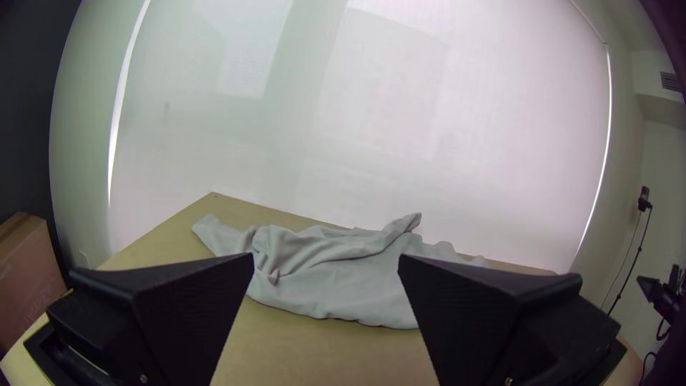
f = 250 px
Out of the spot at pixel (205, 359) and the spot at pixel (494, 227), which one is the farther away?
the spot at pixel (494, 227)

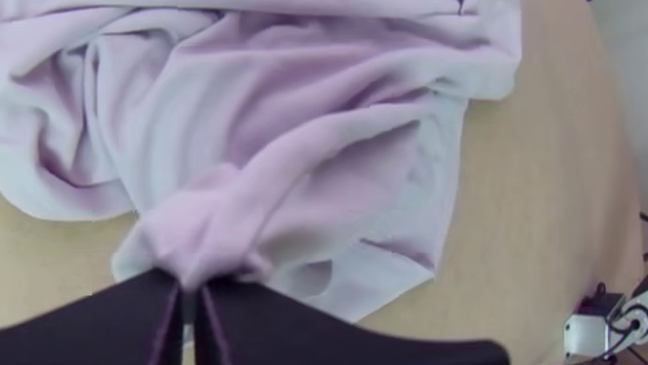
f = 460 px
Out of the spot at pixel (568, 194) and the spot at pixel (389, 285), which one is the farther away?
the spot at pixel (568, 194)

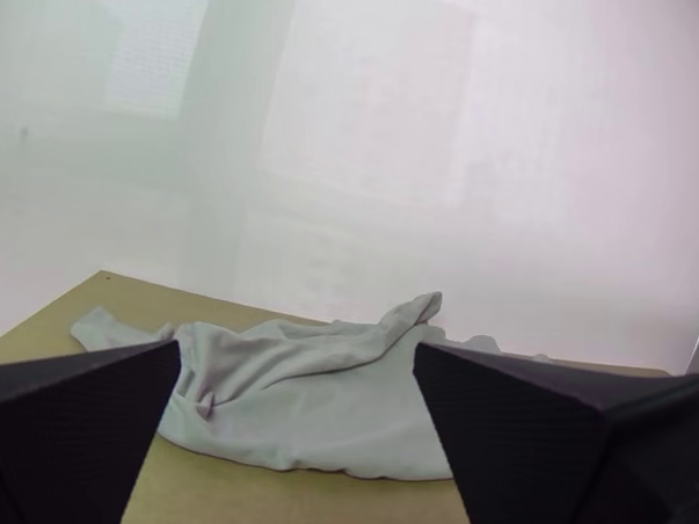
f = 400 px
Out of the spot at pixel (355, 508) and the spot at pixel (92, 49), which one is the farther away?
the spot at pixel (92, 49)

